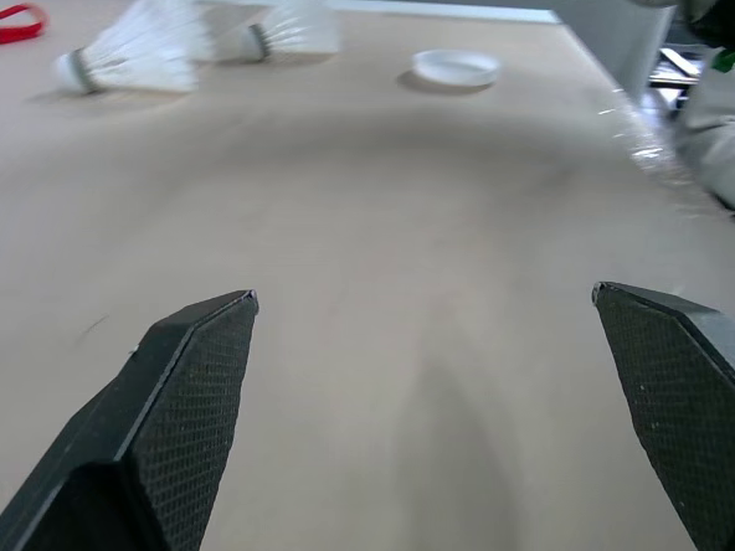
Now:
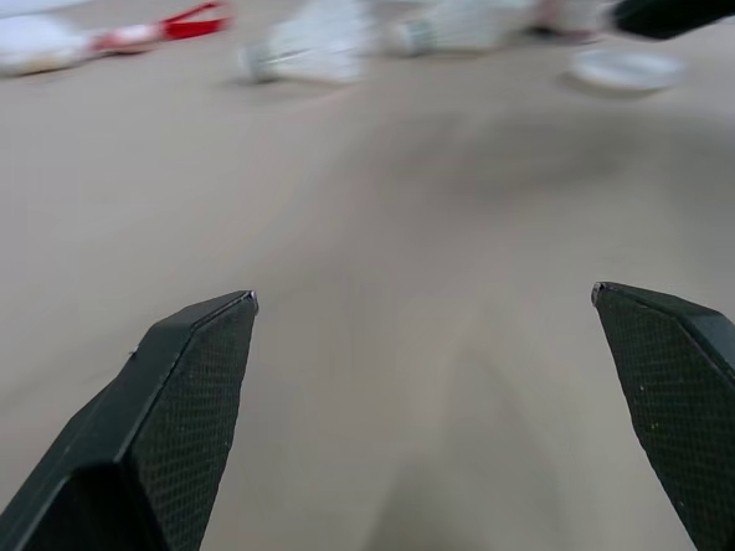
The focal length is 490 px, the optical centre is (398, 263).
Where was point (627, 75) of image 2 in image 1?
[459, 73]
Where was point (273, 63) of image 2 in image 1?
[98, 73]
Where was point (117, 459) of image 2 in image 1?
on the gripper
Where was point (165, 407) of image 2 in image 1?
on the gripper
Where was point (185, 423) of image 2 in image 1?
on the gripper
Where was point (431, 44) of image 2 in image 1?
[272, 48]
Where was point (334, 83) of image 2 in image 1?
[172, 92]
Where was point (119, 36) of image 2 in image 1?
out of view
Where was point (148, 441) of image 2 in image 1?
on the gripper
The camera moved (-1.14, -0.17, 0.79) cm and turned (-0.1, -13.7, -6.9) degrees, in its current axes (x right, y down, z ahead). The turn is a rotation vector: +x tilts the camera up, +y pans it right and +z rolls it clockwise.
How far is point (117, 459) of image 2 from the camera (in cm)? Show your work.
In image 1: it moves with the camera, so can't triangulate
Depth by eye ≈ 5.4 cm
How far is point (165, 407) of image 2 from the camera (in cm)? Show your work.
In image 1: it moves with the camera, so can't triangulate
Depth by eye ≈ 6.3 cm
